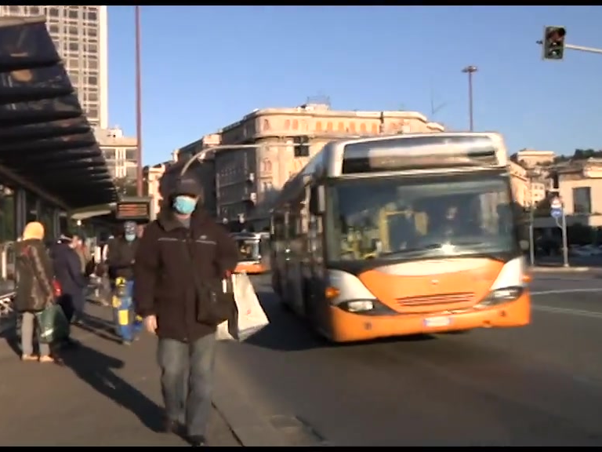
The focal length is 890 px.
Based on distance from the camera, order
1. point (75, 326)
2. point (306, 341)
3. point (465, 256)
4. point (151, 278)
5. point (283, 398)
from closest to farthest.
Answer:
point (151, 278), point (283, 398), point (465, 256), point (306, 341), point (75, 326)

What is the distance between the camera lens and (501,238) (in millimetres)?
11315

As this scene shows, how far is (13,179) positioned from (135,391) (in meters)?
7.84

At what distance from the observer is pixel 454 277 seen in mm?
10997

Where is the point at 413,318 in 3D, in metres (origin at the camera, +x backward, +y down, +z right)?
(-10.96, 1.14, 1.38)

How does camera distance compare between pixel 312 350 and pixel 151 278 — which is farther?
pixel 312 350

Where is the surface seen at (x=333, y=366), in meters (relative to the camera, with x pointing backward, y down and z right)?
(-11.12, 1.76, 0.41)

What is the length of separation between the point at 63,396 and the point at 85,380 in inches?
42.5

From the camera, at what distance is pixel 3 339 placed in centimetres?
1465

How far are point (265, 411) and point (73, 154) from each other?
262 inches

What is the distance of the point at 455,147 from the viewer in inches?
458

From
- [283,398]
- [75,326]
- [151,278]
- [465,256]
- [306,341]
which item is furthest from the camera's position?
[75,326]

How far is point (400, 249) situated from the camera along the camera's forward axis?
1125 centimetres

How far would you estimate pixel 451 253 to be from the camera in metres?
11.2

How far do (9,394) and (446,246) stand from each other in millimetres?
5484

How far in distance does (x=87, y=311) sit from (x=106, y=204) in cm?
603

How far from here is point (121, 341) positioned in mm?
14132

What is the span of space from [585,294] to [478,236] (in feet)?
41.3

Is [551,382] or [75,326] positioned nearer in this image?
[551,382]

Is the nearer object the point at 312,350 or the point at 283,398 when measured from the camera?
the point at 283,398

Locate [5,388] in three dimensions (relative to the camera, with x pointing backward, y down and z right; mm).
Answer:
(-9472, 1742, -3175)

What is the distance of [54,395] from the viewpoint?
8.99 m

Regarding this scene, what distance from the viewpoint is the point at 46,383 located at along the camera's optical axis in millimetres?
9780
